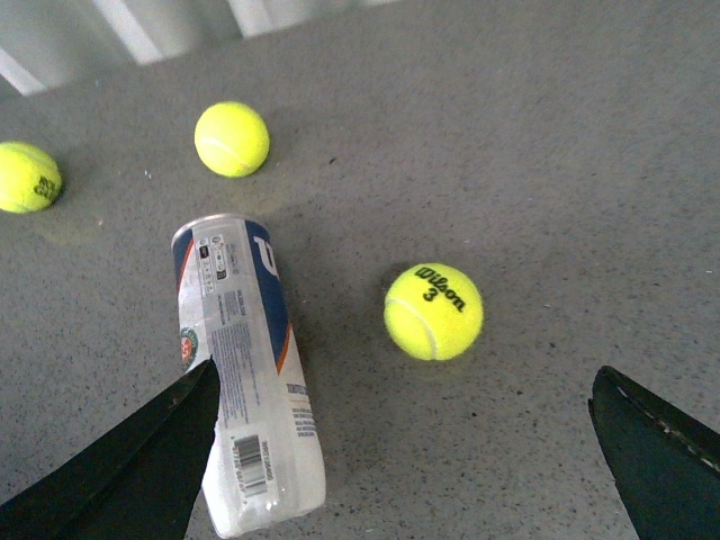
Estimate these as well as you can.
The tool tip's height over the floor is 22.5 cm.
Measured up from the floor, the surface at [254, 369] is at 7.5 cm.
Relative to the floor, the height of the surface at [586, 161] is 0.0 cm.
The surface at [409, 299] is 5.5 cm above the floor.
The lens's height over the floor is 32.4 cm.
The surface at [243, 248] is 7.1 cm above the floor.
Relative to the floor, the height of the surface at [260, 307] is 6.9 cm.
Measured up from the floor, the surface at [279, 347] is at 6.3 cm.
